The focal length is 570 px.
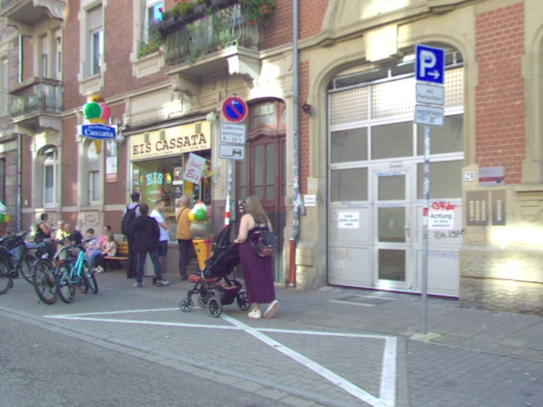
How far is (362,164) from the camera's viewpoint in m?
9.73

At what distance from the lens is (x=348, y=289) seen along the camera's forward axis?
9.88 metres

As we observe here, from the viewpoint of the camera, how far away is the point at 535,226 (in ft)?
23.5

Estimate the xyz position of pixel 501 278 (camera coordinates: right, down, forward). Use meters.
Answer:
(3.13, 0.99, 7.41)

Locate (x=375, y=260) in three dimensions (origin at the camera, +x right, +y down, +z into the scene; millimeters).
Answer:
(1769, 942, 9487)

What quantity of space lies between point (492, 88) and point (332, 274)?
14.1 feet

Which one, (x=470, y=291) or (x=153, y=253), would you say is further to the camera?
(x=153, y=253)

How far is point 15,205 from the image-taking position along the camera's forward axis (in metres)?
21.0

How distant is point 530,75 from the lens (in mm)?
7241

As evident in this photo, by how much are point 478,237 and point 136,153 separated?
9.75 meters

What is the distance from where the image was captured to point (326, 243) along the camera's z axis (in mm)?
10344

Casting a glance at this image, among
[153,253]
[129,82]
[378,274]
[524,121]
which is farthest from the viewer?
[129,82]

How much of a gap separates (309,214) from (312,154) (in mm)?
1067

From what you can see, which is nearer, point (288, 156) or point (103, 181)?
point (288, 156)

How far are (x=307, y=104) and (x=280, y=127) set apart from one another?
124cm

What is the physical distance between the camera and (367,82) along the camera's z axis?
968 centimetres

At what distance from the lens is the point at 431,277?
864cm

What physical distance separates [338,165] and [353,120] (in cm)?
85

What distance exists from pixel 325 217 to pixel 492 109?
3710mm

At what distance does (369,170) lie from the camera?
11.5m

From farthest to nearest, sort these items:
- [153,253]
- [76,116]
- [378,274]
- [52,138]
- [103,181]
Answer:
[52,138], [76,116], [103,181], [153,253], [378,274]

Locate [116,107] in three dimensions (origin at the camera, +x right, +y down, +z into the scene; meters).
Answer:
(-4.07, -2.50, 15.83)

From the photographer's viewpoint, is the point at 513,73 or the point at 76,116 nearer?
the point at 513,73
